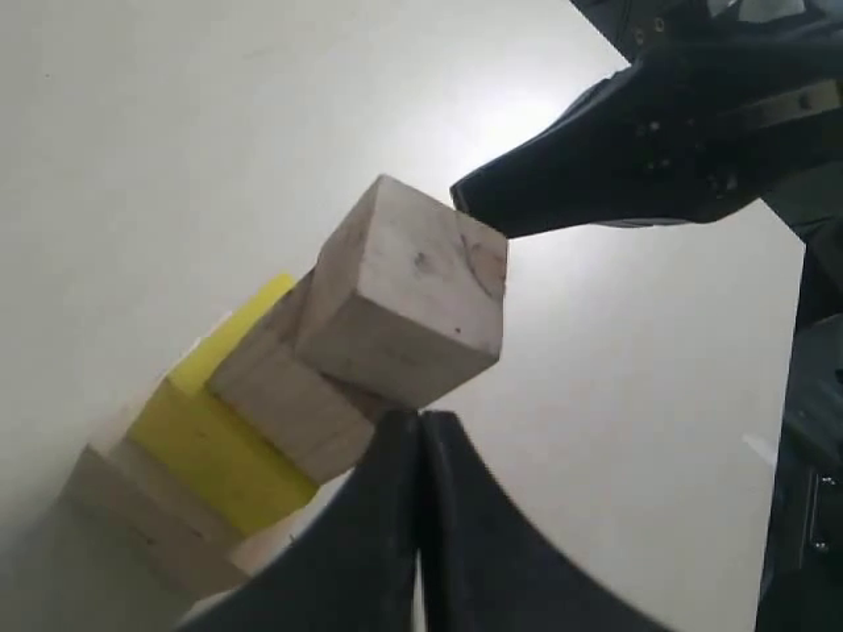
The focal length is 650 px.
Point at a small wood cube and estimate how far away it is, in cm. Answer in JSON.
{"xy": [402, 321], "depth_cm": 14.4}
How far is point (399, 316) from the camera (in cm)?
14.3
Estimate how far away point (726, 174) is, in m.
0.20
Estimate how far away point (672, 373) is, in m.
0.56
